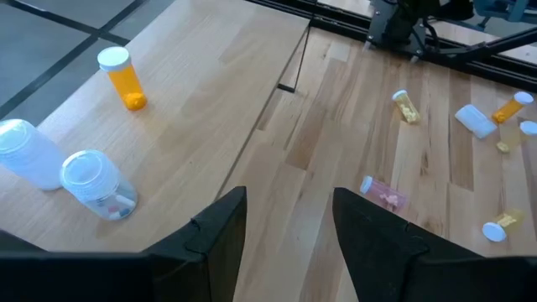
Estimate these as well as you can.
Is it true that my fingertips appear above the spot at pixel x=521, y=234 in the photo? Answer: Yes.
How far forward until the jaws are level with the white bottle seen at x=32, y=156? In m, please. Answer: About 0.089 m.
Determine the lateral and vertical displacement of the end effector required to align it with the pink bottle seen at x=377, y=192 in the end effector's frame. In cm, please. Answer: To line the gripper up with the pink bottle seen at x=377, y=192 in its own frame, it should move 15.5 cm to the right and 14.4 cm down.
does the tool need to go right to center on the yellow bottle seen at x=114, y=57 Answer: No.
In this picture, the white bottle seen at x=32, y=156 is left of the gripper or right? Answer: From what I can see, left.
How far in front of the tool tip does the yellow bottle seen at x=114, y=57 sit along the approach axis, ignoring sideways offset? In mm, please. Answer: Around 159 mm to go.
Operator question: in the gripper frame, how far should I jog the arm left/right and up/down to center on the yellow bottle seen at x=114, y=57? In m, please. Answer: You'd move 0.150 m to the left and 0.054 m up.
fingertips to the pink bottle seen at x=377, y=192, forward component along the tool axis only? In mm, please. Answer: Roughly 277 mm.
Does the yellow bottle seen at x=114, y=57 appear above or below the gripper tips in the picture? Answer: The yellow bottle seen at x=114, y=57 appears above the gripper tips in the picture.
